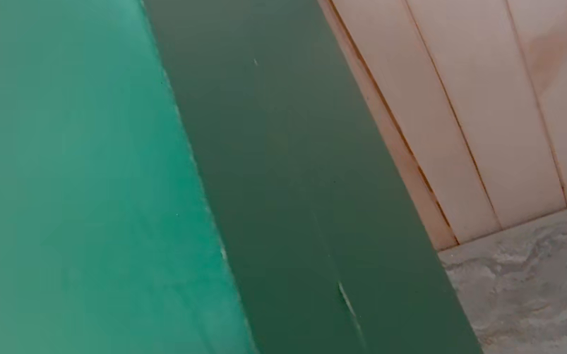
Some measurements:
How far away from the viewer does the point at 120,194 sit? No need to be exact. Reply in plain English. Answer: The estimated depth of the point at 120,194 from the camera is 4 in.
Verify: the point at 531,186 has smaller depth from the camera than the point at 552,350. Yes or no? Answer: No.
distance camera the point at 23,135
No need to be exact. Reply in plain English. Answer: Relative to the camera, the point at 23,135 sits at a depth of 5 in.
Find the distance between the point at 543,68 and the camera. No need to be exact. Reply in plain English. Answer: From the lens, the point at 543,68 is about 17 in away.
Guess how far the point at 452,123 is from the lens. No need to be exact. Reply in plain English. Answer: The point at 452,123 lies at roughly 19 in from the camera.
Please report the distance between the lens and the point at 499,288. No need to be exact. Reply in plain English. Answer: The range from the camera to the point at 499,288 is 20 in.
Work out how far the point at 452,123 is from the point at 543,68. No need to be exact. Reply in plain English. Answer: The distance separating the point at 452,123 and the point at 543,68 is roughly 3 in.
